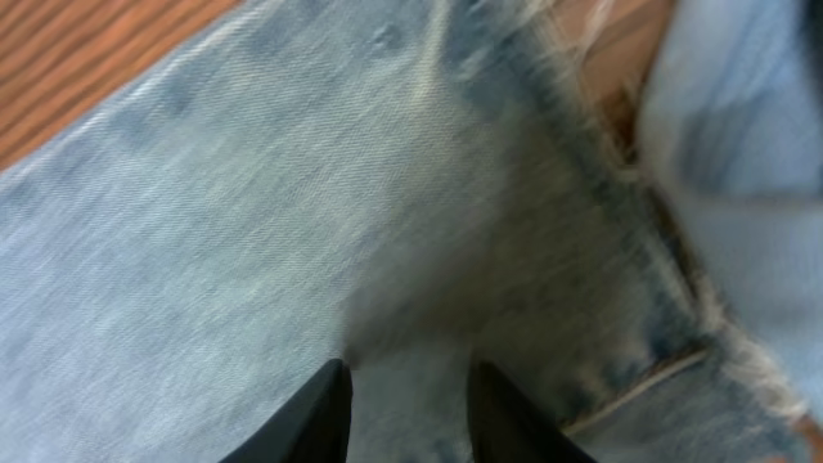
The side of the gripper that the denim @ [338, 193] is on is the left.
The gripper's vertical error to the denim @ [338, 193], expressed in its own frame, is 3.9 cm up.
